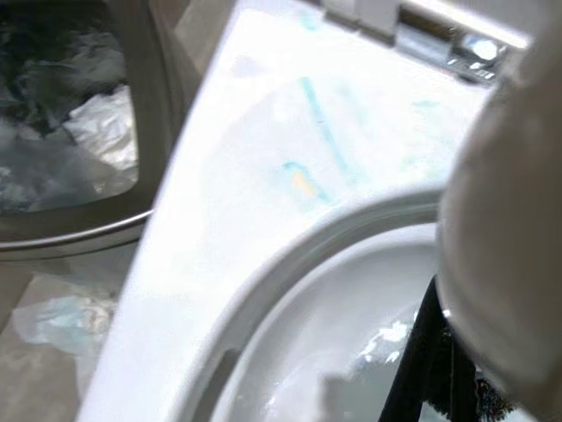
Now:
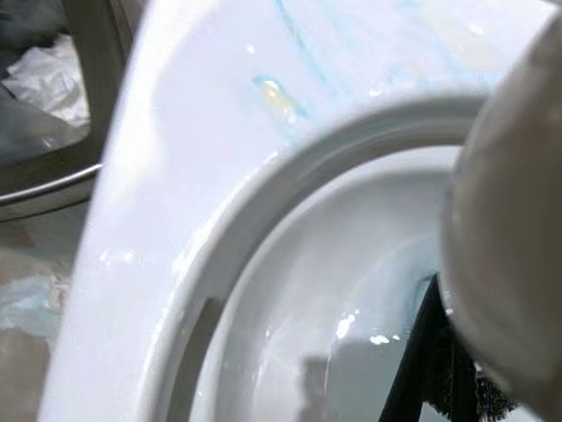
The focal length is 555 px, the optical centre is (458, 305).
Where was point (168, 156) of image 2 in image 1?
[203, 227]
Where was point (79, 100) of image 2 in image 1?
[129, 144]
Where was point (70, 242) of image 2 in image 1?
[109, 275]
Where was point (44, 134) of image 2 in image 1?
[96, 179]
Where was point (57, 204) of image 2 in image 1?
[102, 245]
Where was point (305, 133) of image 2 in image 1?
[326, 212]
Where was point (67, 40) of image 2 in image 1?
[125, 89]
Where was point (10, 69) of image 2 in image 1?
[72, 113]
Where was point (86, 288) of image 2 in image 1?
[121, 339]
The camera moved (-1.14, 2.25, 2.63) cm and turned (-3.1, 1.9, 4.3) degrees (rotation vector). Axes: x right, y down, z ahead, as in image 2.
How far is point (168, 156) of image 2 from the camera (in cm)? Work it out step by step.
Same point in image 1: (203, 227)
Lens distortion: small
Without the rotation = (203, 227) rotated by (3.1, -1.9, -4.3) degrees = (172, 215)
Disparity in y = 215 - 156 = 59 px
Pixels from centre = 215 - 305 = -90 px
Depth = (focal length * move down - pixels from centre * move ahead) / disparity = (555 * 2.25 - (-90) * 2.63) / 59 = (1248.75 - (-236.7)) / 59 = 1485.45 / 59 = 25.2 cm
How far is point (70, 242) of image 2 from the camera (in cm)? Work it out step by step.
Same point in image 1: (109, 275)
Lens distortion: too large to triangulate
Estimated depth ≈ 45.3 cm
